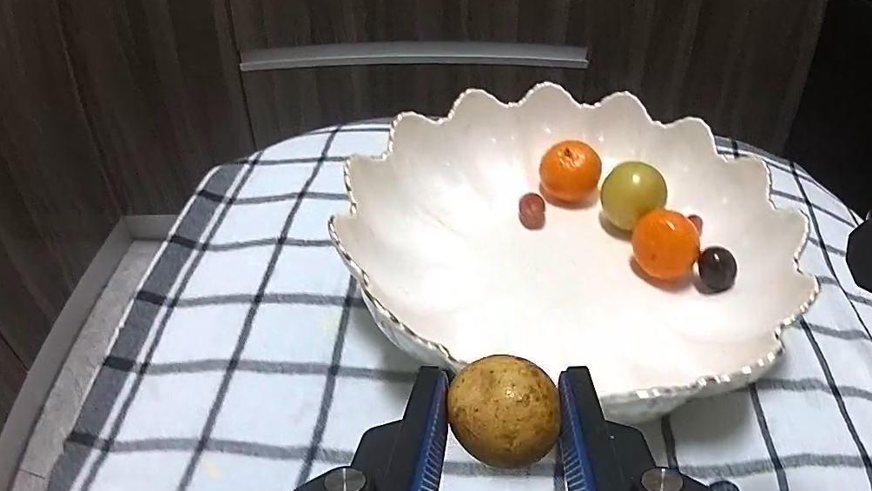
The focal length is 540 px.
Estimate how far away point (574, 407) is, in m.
0.104
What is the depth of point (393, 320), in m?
0.224
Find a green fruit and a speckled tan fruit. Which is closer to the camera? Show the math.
Green fruit: at (636, 186), depth ~ 35.1 cm
Speckled tan fruit: at (500, 401), depth ~ 10.9 cm
Depths: 10.9 < 35.1
Closer: speckled tan fruit
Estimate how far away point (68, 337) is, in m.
0.783
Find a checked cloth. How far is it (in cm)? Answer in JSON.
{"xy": [245, 374], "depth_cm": 27.0}
